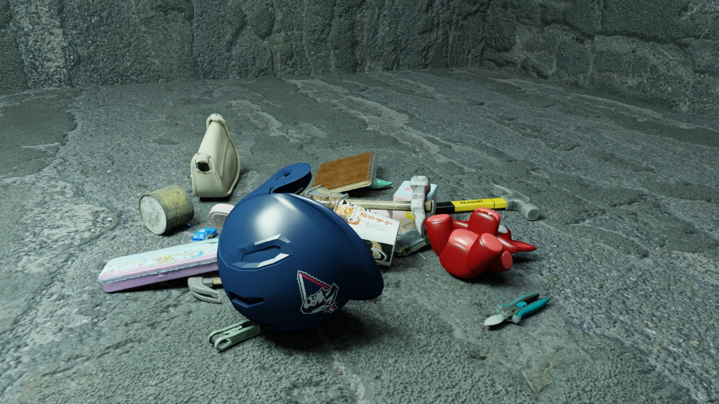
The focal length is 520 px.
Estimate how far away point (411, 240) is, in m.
1.032
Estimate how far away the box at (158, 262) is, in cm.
90.6
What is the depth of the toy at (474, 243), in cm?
98.4
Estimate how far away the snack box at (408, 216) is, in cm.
112.6
